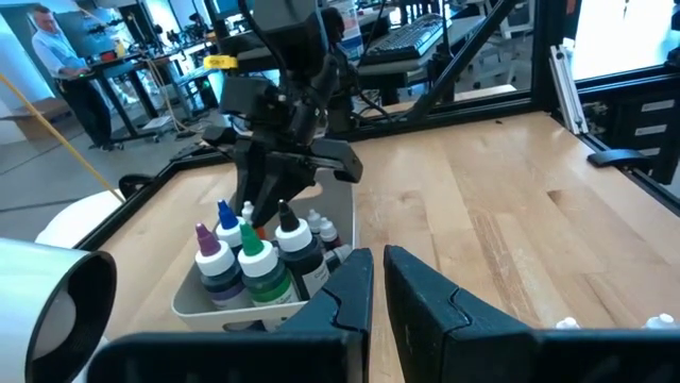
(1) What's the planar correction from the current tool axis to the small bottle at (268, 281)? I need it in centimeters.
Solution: Left: 6.6 cm; down: 9.3 cm
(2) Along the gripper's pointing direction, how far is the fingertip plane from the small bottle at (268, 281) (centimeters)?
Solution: 12.5 cm
